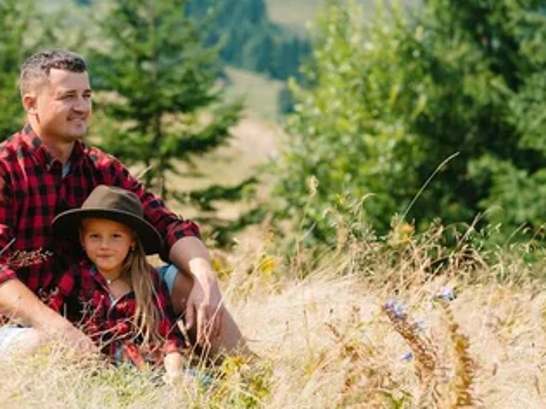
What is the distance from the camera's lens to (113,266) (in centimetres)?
479

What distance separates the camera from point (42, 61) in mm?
4863

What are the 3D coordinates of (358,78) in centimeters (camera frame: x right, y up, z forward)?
(127, 187, 1677)

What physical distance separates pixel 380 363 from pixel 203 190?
32.3 feet

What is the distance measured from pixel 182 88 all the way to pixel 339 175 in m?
2.93

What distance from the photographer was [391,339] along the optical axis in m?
5.07

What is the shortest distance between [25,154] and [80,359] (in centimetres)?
107

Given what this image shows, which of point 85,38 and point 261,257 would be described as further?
point 85,38

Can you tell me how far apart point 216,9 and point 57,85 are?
35.7ft

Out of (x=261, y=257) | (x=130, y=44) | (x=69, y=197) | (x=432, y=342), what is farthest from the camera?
(x=130, y=44)

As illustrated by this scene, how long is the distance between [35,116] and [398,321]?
6.17ft

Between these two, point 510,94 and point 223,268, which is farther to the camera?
point 510,94

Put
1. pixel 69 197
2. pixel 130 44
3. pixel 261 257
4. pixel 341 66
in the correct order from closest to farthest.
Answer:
1. pixel 69 197
2. pixel 261 257
3. pixel 130 44
4. pixel 341 66

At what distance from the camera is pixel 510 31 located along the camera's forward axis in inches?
596

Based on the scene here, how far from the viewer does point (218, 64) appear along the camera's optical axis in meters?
15.2

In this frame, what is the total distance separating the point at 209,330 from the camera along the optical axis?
452cm

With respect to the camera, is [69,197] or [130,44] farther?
[130,44]

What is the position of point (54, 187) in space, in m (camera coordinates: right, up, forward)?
(-0.95, 0.07, 4.90)

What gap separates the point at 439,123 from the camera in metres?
15.6

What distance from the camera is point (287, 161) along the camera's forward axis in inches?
679

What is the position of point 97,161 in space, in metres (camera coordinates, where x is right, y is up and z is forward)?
(-0.79, 0.19, 5.10)

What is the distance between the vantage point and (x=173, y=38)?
47.1 ft

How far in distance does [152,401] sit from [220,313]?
0.64 m
